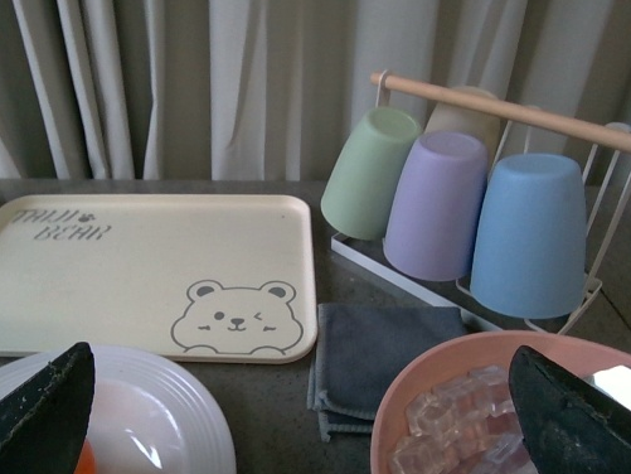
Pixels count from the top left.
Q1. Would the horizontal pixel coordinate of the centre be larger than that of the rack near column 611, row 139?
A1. no

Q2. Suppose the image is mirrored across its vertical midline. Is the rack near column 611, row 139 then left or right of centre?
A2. left

